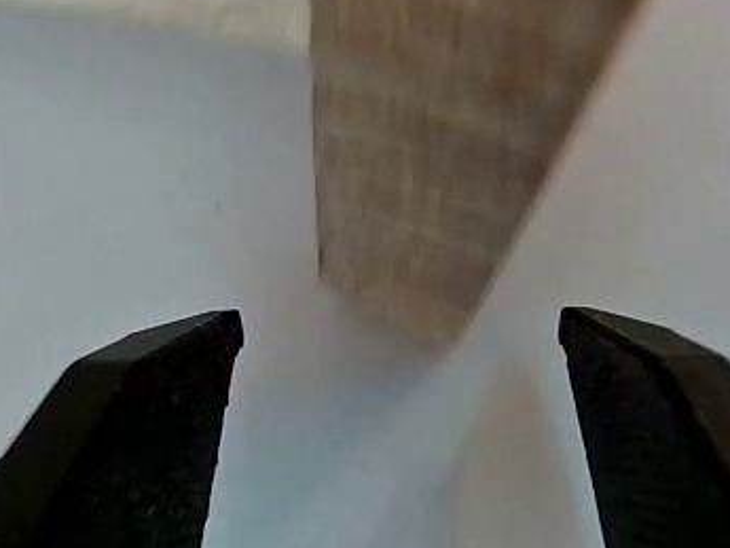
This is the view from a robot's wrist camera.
Q1. How far does the camera sit from the end grain at <470, 9> in cm?
A1. The end grain at <470, 9> sits about 6.0 cm away.

Q2. Does the gap between the lens and the spot at <640, 390> exceed 20 cm?
A2. Nope.

Q3. How far apart, point to point, are the end grain at <470, 9> and the spot at <225, 350> in cm?
A3. It comes to 5.6 cm.

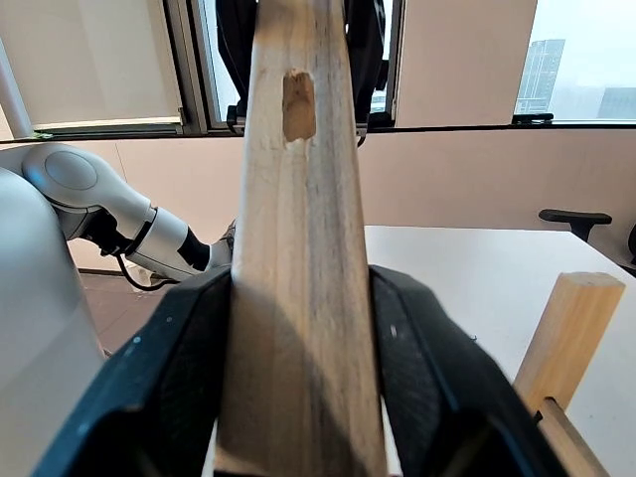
Q4. How far does the camera sit from the spot at <413, 302> in cm?
A4. The spot at <413, 302> sits about 6.9 cm away.

Q5. Does the gap between the lens and the small mortise at <296, 104> exceed 30 cm?
A5. Nope.

Q6. How far apart, point to point, are the small mortise at <296, 104> and the spot at <286, 354> in cm?
A6. It comes to 9.1 cm.

